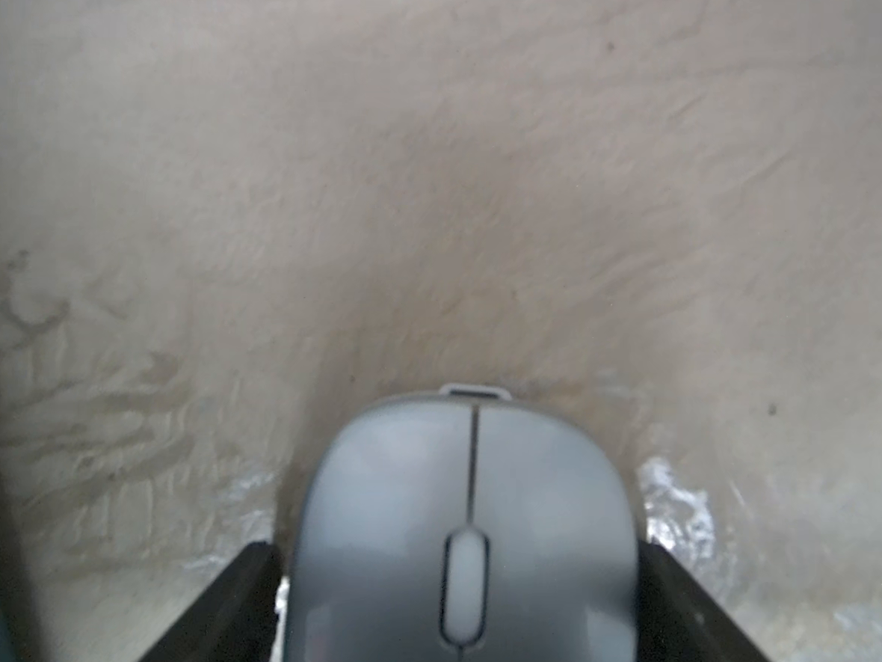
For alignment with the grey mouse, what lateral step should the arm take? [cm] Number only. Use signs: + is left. -0.1
